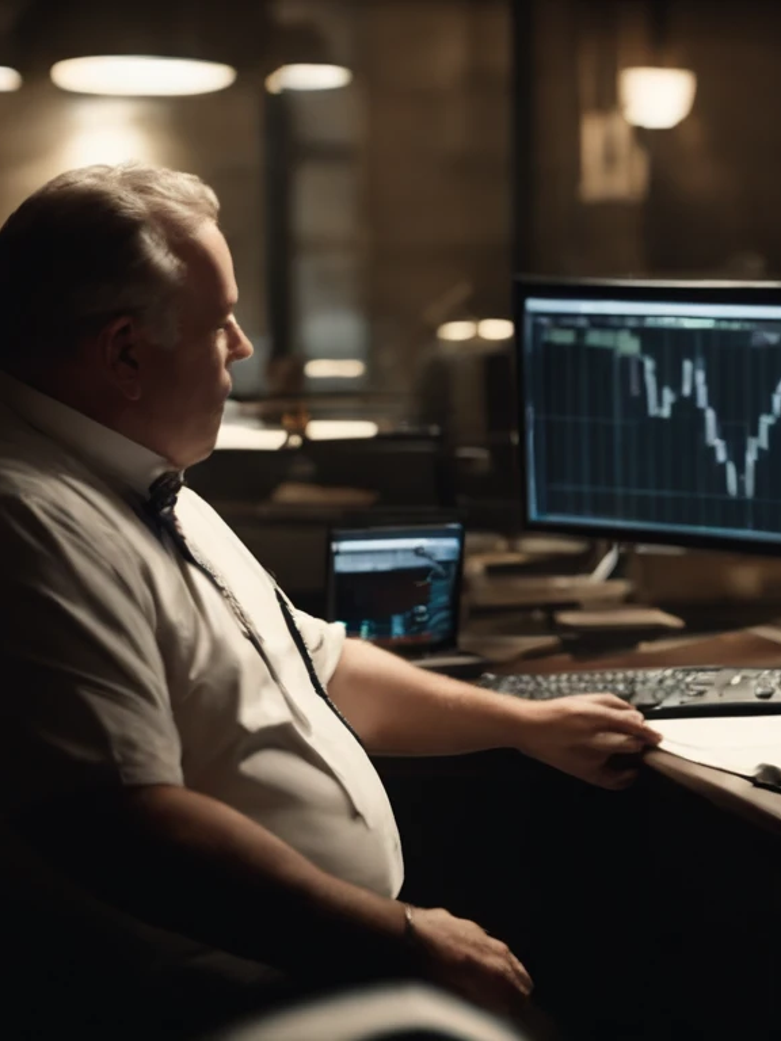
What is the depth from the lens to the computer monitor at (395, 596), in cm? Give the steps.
Opposite edges: (327, 589), (461, 589)
True size across the view ≈ 18.1 cm
Size in the image = 461 - 327 = 134 px
Focal length ≈ 1830 px
Depth = focal length · true size / size in the image = 1830 · 18.1 / 134 = 247.2 cm
